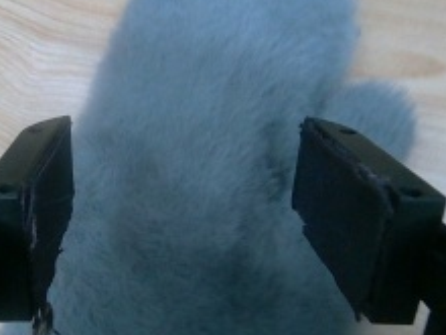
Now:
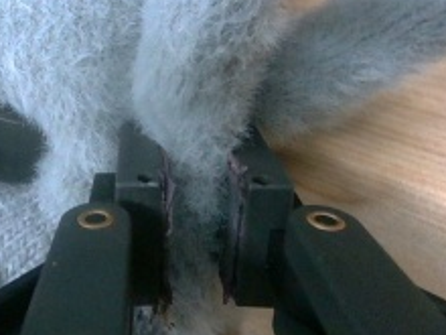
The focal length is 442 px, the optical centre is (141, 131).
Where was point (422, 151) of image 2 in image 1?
hidden
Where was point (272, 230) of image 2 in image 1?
on the gripper
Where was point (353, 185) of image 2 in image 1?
hidden
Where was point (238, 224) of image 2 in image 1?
on the gripper
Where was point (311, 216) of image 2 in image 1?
on the gripper
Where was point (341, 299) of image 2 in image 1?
on the gripper
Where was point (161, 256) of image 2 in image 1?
on the gripper
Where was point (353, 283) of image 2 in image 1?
on the gripper
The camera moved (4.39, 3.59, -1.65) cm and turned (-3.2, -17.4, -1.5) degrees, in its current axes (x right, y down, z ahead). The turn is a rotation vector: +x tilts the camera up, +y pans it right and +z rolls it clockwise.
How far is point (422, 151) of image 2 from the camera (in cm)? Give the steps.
In image 1: hidden, so can't triangulate
Estimated depth: about 11.5 cm
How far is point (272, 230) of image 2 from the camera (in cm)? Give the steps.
In image 1: it moves with the camera, so can't triangulate
Estimated depth: about 7.5 cm
